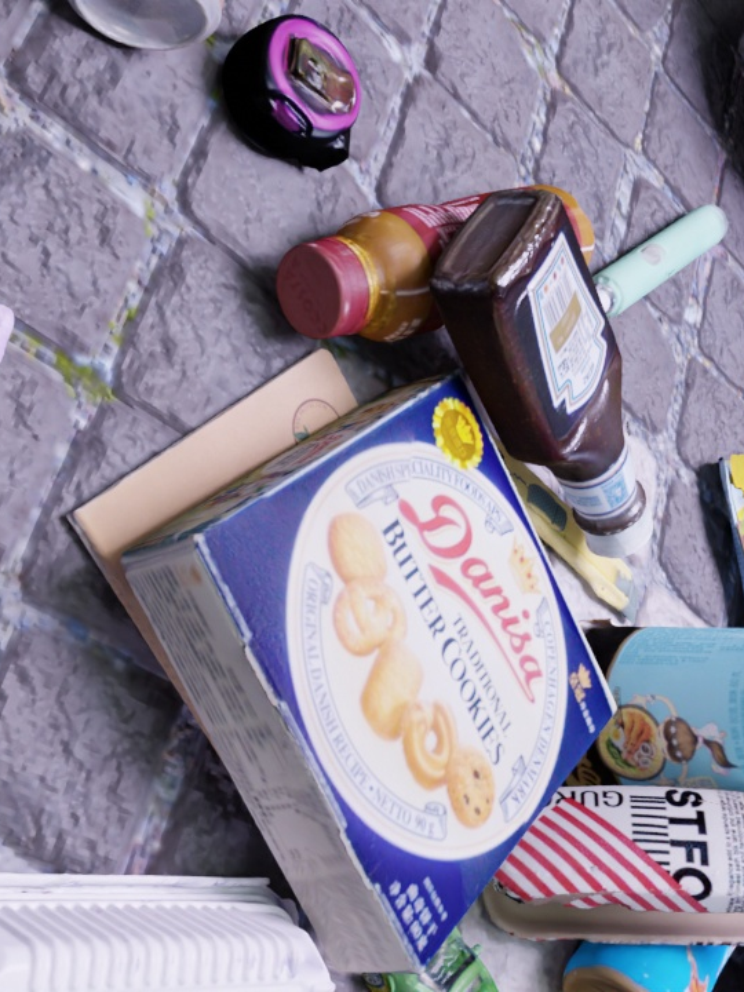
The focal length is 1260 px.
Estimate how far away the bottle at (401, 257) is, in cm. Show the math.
Opposite edges: (281, 309), (585, 213)
Actual span ≈ 14.7 cm
Span in the image = sqrt((585 - 281)^2 + (309 - 213)^2) = 319 px
Depth = focal length * actual span / span in the image = 1260 * 14.7 / 319 = 58.1 cm
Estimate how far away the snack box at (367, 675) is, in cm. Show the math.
Opposite edges: (203, 499), (432, 957)
Actual span ≈ 20.8 cm
Span in the image = sqrt((432 - 203)^2 + (957 - 499)^2) = 512 px
Depth = focal length * actual span / span in the image = 1260 * 20.8 / 512 = 51.2 cm
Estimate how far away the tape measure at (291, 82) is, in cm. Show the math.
Opposite edges: (291, 13), (290, 163)
Actual span ≈ 6.4 cm
Span in the image = sqrt((291 - 290)^2 + (163 - 13)^2) = 150 px
Depth = focal length * actual span / span in the image = 1260 * 6.4 / 150 = 53.8 cm
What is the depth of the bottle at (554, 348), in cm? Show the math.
Opposite edges: (499, 190), (615, 557)
Actual span ≈ 17.9 cm
Span in the image = sqrt((615 - 499)^2 + (557 - 190)^2) = 385 px
Depth = focal length * actual span / span in the image = 1260 * 17.9 / 385 = 58.6 cm
